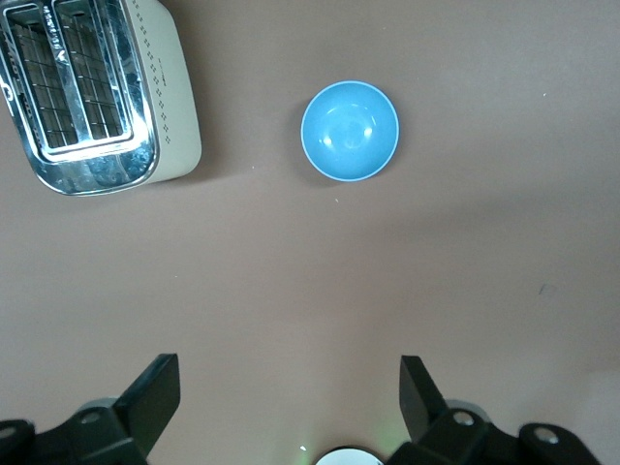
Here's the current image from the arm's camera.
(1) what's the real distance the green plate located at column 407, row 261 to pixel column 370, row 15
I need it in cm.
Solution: Not found.
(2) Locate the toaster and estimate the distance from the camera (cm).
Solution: column 92, row 92, 41.6 centimetres
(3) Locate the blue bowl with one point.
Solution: column 350, row 130
